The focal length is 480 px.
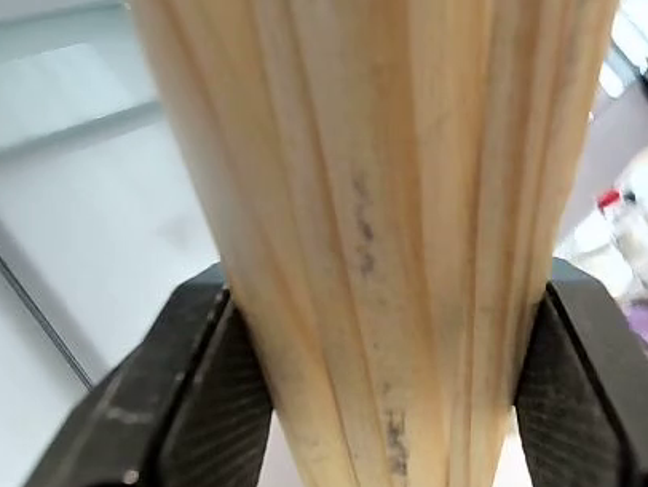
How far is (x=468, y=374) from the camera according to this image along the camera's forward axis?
0.226 ft

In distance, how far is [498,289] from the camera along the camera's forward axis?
0.063 m

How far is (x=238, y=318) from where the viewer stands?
0.241 feet

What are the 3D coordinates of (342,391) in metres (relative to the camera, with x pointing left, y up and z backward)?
(-0.003, -0.022, -0.072)

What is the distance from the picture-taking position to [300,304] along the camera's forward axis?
65 mm

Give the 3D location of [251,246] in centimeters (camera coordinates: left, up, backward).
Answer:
(0.9, 0.0, -6.3)

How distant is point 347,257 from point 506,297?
2.4cm

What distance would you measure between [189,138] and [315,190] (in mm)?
16

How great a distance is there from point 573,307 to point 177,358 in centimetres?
5.3

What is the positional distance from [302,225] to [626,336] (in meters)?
0.044

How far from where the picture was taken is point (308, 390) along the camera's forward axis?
0.074m

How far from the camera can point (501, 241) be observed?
59mm

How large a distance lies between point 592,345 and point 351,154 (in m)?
0.039

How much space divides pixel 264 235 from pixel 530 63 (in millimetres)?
37

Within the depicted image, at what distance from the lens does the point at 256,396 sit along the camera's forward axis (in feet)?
0.257

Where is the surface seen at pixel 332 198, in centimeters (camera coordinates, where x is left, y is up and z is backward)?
(-0.1, 0.5, -5.6)

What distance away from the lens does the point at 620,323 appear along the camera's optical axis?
2.42 inches

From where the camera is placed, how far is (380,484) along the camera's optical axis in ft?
0.267
